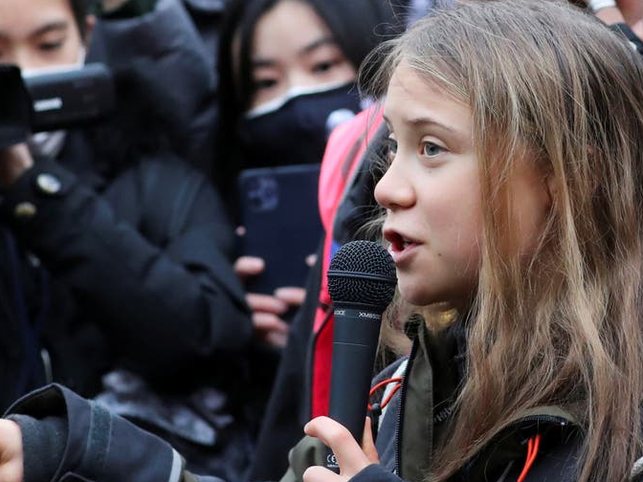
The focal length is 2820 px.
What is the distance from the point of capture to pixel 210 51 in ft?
23.8

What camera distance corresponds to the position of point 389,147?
4021 millimetres

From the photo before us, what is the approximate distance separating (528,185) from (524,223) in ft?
0.15

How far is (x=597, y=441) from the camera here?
307 cm

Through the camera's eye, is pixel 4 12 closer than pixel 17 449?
No

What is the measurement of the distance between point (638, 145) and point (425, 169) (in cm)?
30

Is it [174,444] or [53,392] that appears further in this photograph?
[174,444]

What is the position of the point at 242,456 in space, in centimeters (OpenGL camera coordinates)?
(-17, -46, -598)

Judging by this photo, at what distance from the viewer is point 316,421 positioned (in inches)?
123

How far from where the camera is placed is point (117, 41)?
6679mm

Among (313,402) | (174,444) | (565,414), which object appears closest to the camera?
(565,414)

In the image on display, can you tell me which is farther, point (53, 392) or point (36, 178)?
point (36, 178)

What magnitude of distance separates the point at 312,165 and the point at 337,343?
2832 millimetres

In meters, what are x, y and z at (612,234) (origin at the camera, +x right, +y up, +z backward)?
(0.35, 0.01, -3.43)

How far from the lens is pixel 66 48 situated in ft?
21.3

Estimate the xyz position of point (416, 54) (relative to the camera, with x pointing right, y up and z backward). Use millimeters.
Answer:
(118, 232, -3501)

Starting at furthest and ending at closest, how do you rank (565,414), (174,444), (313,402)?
(174,444)
(313,402)
(565,414)

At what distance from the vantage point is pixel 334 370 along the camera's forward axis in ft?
10.9

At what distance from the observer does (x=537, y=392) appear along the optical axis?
321cm

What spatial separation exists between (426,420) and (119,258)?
8.05 feet

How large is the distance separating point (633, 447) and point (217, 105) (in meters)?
3.86

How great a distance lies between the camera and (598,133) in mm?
3408

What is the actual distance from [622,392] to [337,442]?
0.32 meters
